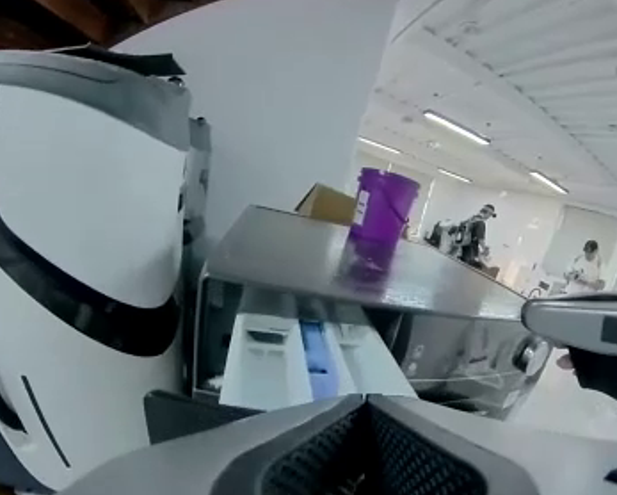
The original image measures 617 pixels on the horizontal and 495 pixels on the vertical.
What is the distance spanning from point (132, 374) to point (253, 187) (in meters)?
1.336

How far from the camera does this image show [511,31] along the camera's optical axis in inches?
56.15

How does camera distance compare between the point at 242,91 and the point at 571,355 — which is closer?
the point at 571,355

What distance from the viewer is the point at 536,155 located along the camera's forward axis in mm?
3307

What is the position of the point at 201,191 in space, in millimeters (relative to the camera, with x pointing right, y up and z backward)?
(-510, 265, -1261)

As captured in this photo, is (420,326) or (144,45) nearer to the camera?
(420,326)

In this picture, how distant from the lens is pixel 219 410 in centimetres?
13.0

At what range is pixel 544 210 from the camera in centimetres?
436.1

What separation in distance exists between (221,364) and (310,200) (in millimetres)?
1029

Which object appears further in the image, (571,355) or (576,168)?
(576,168)

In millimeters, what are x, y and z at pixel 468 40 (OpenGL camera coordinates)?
(1352, 1922, -1807)

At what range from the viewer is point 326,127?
159.0cm

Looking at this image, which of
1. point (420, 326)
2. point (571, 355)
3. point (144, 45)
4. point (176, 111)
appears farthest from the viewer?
point (144, 45)

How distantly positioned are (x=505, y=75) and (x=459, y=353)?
3149mm

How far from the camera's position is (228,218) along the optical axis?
1.651 metres

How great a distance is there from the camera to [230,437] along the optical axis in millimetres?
71

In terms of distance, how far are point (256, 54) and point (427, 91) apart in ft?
8.971

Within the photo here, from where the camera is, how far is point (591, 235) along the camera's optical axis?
342.5 cm

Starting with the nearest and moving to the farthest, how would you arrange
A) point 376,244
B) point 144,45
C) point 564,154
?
point 376,244, point 144,45, point 564,154

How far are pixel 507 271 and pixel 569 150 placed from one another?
3.214 m

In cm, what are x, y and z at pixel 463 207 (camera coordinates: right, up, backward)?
(400.5, 109.7, -622.6)

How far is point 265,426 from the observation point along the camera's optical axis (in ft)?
0.256

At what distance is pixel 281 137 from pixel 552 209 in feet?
19.268
